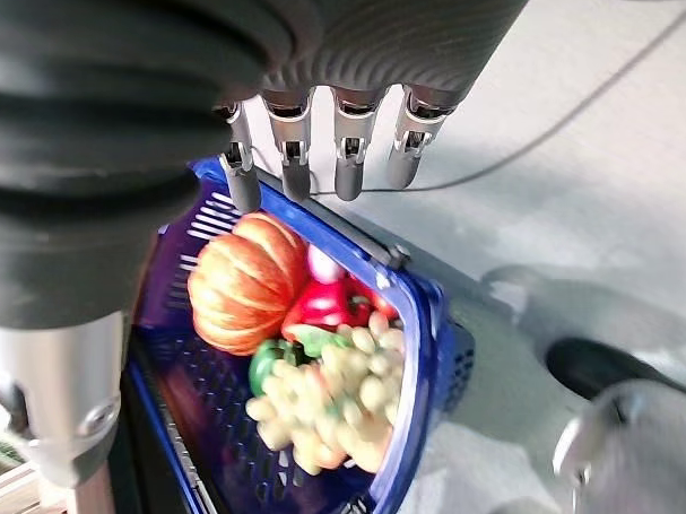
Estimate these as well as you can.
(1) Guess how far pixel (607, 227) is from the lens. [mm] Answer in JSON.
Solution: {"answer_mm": 516}
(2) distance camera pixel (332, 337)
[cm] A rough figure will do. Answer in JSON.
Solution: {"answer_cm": 41}
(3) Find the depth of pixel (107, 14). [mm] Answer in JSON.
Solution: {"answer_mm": 39}
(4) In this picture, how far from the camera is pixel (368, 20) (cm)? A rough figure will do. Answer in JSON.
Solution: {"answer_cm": 7}
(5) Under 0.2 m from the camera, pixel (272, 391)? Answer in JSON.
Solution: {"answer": false}
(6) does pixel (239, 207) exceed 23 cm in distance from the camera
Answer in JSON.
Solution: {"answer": false}
